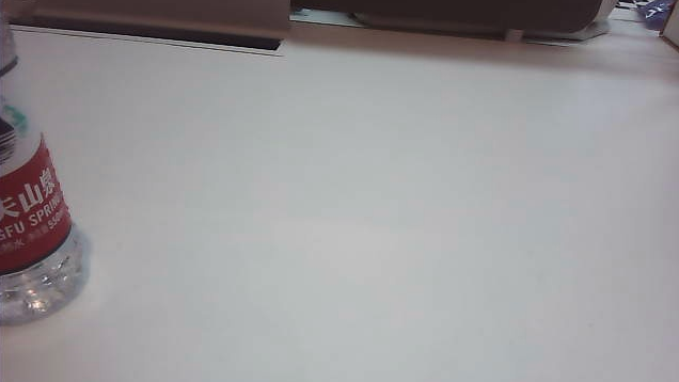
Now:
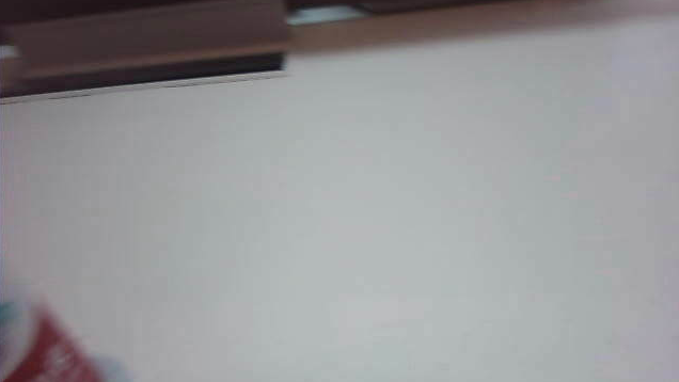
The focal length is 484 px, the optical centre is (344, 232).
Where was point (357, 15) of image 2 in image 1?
[351, 24]
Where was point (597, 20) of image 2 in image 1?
[553, 67]
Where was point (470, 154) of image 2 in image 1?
[420, 141]
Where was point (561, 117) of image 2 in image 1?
[501, 129]
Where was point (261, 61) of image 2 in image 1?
[260, 41]
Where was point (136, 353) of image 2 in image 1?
[101, 228]
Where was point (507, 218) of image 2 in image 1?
[437, 188]
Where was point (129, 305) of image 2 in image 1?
[102, 195]
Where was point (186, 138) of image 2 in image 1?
[178, 86]
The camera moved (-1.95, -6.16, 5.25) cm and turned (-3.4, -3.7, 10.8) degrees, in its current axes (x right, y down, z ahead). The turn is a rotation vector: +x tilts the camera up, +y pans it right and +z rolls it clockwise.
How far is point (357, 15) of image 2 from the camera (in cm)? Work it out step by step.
In image 1: (351, 24)
Lens distortion: small
Corrected for the turn = (351, 24) rotated by (3.4, 3.7, -10.8) degrees = (340, -11)
Disparity in y = -11 - 15 = -26 px
Pixels from centre = -11 - 232 = -243 px
Depth = (focal length · move down - pixels from centre · move ahead) / disparity = (484 · (-6.16) - (-243) · 5.25) / (-26) = (-2981.44 - (-1275.75)) / (-26) = -1705.69 / (-26) = 65.6 cm
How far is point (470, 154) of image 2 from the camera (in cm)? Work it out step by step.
In image 1: (420, 141)
Lens distortion: small
Corrected for the turn = (420, 141) rotated by (3.4, 3.7, -10.8) degrees = (432, 94)
Disparity in y = 94 - 154 = -60 px
Pixels from centre = 94 - 232 = -138 px
Depth = (focal length · move down - pixels from centre · move ahead) / disparity = (484 · (-6.16) - (-138) · 5.25) / (-60) = (-2981.44 - (-724.5)) / (-60) = -2256.94 / (-60) = 37.6 cm
